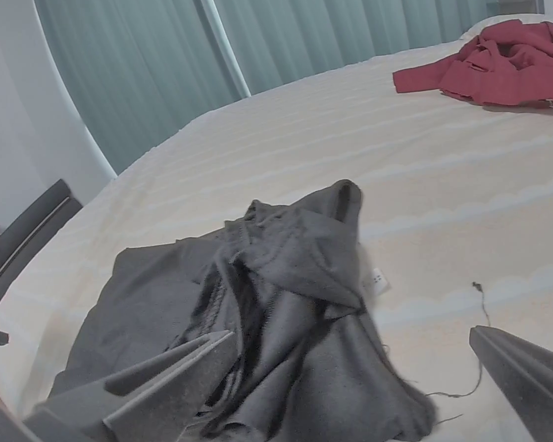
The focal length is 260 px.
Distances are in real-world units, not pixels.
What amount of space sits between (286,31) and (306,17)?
147mm

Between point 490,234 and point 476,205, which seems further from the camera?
point 476,205

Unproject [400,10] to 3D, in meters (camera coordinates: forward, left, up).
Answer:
(1.047, -0.625, 1.195)

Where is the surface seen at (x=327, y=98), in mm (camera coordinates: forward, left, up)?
(612, -122, 318)

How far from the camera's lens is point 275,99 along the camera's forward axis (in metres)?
0.908

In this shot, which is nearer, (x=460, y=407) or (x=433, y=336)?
(x=460, y=407)

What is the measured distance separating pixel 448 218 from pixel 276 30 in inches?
63.39

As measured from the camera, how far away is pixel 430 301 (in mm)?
128

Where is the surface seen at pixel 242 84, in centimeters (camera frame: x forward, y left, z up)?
(156.8, 25.4, 86.9)

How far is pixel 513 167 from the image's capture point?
0.163m

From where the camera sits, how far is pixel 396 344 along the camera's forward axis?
0.120 meters

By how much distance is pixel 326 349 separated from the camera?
5.15 inches

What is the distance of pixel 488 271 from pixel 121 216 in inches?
23.25

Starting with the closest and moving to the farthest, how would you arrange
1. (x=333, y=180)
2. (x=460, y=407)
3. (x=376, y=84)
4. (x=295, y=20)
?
(x=460, y=407), (x=333, y=180), (x=376, y=84), (x=295, y=20)

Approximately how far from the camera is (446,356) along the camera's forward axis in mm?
100

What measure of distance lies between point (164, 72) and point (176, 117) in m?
0.333

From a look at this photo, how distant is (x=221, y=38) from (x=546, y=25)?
164.9 centimetres

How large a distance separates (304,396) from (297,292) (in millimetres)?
53

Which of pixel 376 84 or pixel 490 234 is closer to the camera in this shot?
pixel 490 234

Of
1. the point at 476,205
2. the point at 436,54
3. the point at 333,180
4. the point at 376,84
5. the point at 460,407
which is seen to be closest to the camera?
the point at 460,407

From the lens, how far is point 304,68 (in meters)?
1.419

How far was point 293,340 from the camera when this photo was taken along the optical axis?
130 millimetres

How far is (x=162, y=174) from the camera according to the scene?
0.641 m
